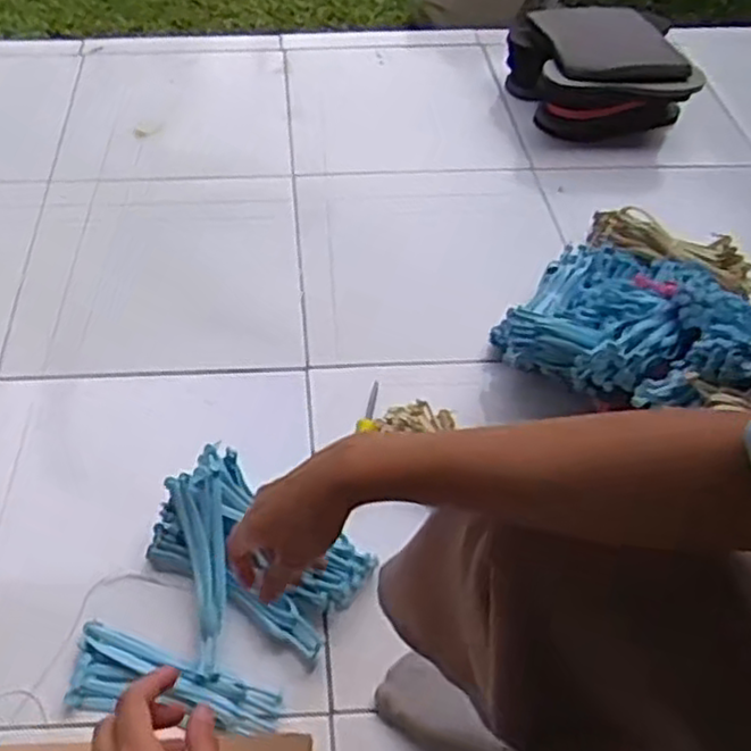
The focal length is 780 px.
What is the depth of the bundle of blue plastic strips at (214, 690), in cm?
72.2
